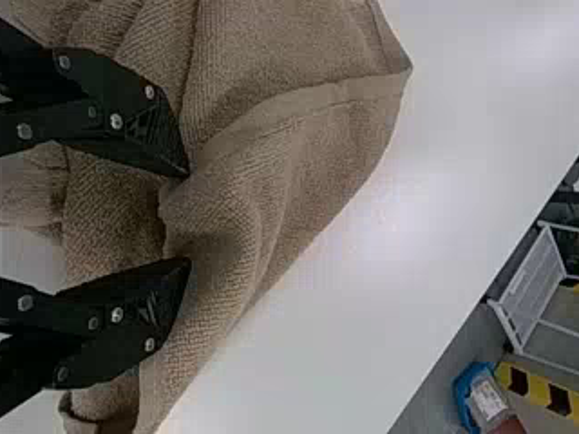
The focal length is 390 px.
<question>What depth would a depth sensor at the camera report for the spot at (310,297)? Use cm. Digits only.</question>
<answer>31.2</answer>
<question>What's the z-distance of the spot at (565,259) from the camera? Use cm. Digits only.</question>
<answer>210.0</answer>
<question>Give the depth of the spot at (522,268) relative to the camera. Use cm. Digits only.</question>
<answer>178.2</answer>
